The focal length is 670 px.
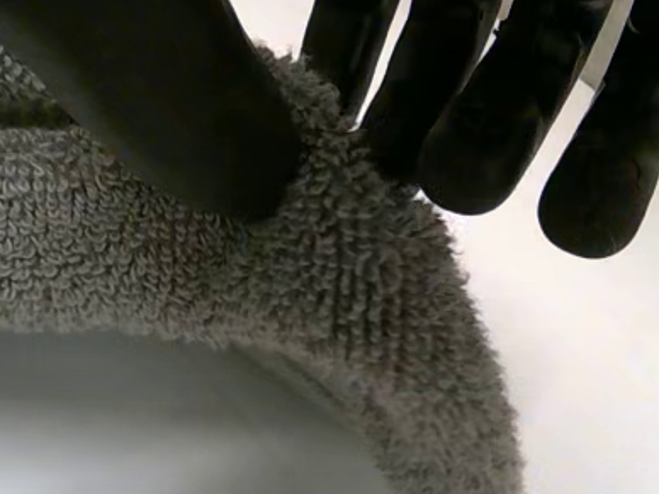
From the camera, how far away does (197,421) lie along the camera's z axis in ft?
0.666

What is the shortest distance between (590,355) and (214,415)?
0.616ft

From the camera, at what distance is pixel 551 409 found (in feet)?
0.882

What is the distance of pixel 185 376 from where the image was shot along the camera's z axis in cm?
21.3

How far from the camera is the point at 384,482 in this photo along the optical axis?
213 mm

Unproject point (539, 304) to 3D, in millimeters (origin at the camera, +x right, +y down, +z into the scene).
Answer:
(103, 28, 323)

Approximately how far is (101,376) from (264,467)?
0.055 metres

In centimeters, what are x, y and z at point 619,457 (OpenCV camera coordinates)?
(11.9, 8.7, 26.4)

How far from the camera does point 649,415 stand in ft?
0.957

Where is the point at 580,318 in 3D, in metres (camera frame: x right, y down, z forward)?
(0.126, 0.036, 0.328)

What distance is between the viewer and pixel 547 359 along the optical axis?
0.963ft

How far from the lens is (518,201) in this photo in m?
0.398

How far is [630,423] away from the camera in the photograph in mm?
283

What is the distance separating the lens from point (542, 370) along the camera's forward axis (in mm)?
286
